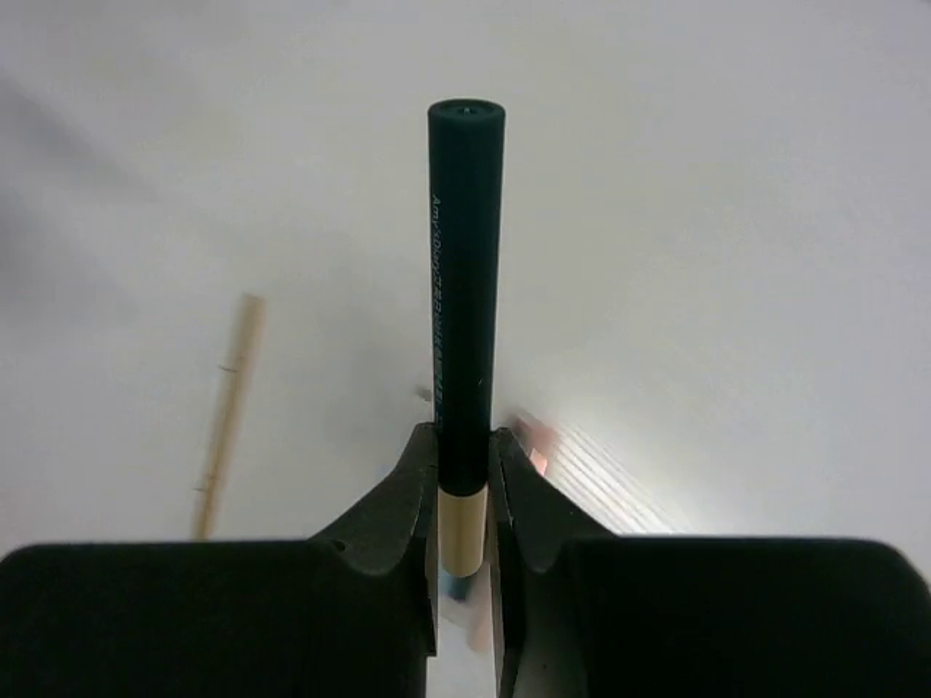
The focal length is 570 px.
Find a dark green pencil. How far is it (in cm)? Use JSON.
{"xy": [466, 277], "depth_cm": 10.9}
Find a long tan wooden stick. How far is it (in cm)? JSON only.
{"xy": [230, 413], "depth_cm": 34.4}
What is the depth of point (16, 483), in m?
0.35
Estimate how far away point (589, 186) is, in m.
0.34
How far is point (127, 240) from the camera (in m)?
0.36
